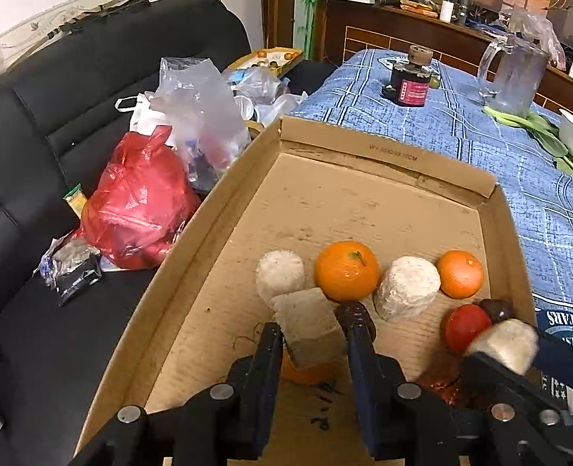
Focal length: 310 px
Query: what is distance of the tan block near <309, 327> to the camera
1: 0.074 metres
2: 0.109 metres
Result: 2
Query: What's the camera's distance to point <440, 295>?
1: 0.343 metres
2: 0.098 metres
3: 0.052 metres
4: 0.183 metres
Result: 4
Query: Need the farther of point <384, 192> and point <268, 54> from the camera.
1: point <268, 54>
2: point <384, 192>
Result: 1
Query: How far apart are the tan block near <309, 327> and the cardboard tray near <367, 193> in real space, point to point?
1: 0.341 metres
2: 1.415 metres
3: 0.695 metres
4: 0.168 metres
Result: 4
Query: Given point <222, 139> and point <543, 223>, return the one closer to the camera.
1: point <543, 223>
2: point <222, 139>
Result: 1
